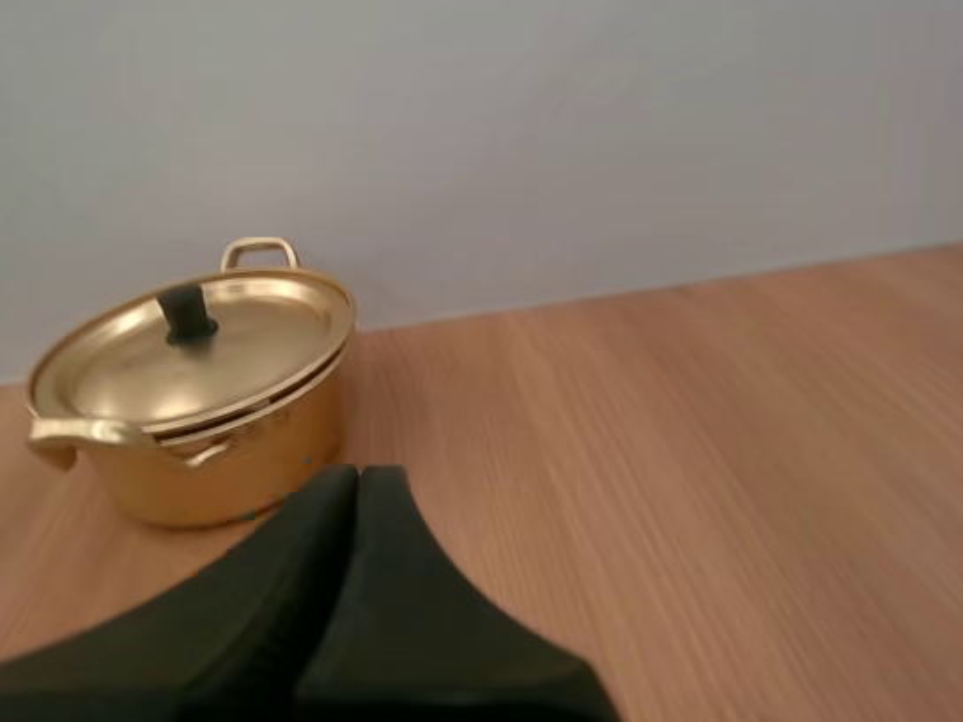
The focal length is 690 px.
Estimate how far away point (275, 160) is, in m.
0.450
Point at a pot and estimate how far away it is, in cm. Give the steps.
Location: (197, 402)
Endpoints: (92, 463), (355, 319)
Apparent size = √((355 - 92)² + (463 - 319)²) = 300 px
True size ≈ 13.9 cm
Distance from the camera = focal length · true size / apparent size = 690 · 13.9 / 300 = 32.0 cm
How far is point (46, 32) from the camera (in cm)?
40.4
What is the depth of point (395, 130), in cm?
44.7
